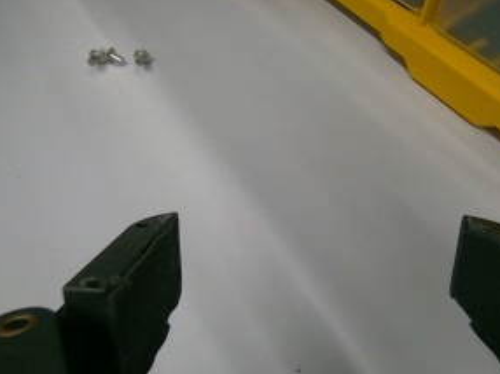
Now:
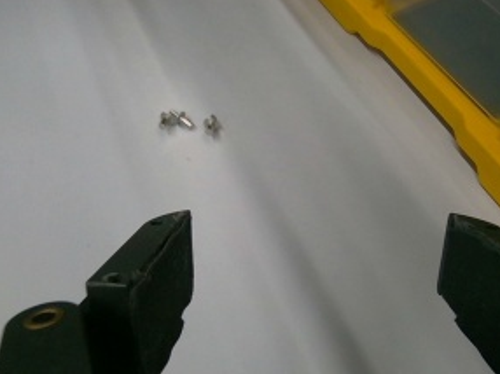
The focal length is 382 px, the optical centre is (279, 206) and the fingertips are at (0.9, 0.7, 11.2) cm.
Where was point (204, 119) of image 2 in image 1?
[134, 52]
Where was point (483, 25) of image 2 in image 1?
out of view
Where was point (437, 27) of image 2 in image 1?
out of view
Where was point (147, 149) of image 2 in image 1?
[78, 87]
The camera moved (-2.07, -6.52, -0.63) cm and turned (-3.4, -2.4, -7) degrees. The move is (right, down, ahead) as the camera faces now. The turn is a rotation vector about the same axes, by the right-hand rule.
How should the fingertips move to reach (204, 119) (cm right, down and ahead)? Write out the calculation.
Same point in image 1: (134, 52)
Lens distortion: small
With the camera's turn undone = (134, 52) rotated by (3.4, 2.4, 7) degrees = (170, 11)
Disparity in y = 11 - 119 = -108 px
Pixels from centre = 11 - 206 = -195 px
Depth = (focal length × move down - pixels from centre × move ahead) / disparity = (382 × (-6.52) - (-195) × (-0.63)) / (-108) = (-2490.64 - 122.85) / (-108) = -2613.49 / (-108) = 24.2 cm
Right of the camera = (x - centre x) × depth / focal length = (204 - 279) × 24.2 / 382 = -4.8 cm
Down from the camera = (y - centre y) × depth / focal length = (119 - 206) × 24.2 / 382 = -5.5 cm
From the fingertips = (right, down, depth) - fingertips = (-4.8, -5.5, 24.2) - (0.9, 0.7, 11.2) = (-5.7, -6.2, 13.0) cm
Between the fingers? no
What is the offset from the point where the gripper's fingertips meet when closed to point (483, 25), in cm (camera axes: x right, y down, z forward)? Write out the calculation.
Same point in image 1: out of view, so can't triangulate
Depth by eye ≈ 19.0 cm
Right of the camera ≈ 10.3 cm
Down from the camera ≈ -9.1 cm
From the fingertips = (right, down, depth) - fingertips = (10.3, -9.1, 19.0) - (0.9, 0.7, 11.2) = (9.4, -9.8, 7.8) cm
Between the fingers? no
